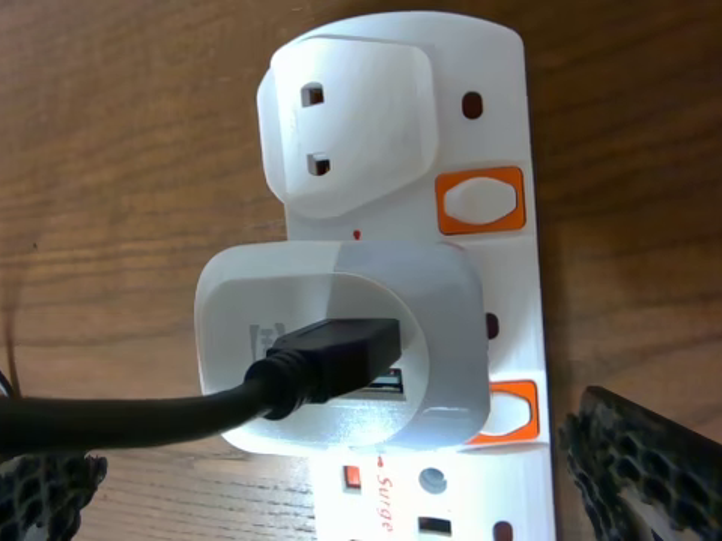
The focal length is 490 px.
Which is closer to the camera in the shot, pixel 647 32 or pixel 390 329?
pixel 390 329

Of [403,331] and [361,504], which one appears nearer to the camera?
[403,331]

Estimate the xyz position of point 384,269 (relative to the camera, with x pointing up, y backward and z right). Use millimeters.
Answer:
(0, -99, 4)

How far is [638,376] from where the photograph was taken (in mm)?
142

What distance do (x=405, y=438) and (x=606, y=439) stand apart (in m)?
0.036

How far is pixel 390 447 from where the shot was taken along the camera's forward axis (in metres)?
0.103

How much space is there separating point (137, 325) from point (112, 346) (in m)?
0.017

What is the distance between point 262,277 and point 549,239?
0.084m

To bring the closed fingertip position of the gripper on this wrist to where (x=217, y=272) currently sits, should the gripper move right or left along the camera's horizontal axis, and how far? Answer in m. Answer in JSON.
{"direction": "left", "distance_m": 0.023}

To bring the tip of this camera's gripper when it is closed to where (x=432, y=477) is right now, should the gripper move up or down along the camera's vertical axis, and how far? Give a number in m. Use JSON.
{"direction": "down", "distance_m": 0.021}

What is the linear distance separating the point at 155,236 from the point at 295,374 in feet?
0.451

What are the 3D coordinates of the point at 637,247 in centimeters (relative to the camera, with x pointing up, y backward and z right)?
(0.6, -13.8, 7.3)

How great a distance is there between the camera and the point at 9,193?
0.653 feet

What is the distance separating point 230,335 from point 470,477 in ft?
0.238

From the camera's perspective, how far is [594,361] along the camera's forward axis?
0.473ft

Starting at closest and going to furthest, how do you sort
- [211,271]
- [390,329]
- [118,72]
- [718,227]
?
[390,329]
[211,271]
[718,227]
[118,72]

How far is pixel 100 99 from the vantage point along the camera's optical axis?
18.2 centimetres

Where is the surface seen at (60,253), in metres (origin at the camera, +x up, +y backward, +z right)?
(0.007, -0.194, -0.128)

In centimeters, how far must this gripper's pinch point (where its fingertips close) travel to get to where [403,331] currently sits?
2.9

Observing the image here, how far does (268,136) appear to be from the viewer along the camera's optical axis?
5.10 inches

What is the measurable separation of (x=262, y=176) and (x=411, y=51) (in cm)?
6.9

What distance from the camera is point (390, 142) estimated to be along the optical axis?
123mm

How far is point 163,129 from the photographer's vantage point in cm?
17.5

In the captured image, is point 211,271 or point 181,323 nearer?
point 211,271

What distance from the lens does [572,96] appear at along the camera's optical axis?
0.454 ft

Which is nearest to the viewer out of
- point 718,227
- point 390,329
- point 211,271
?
point 390,329

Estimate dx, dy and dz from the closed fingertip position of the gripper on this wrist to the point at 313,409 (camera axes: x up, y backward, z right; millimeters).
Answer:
(5, -8, 0)
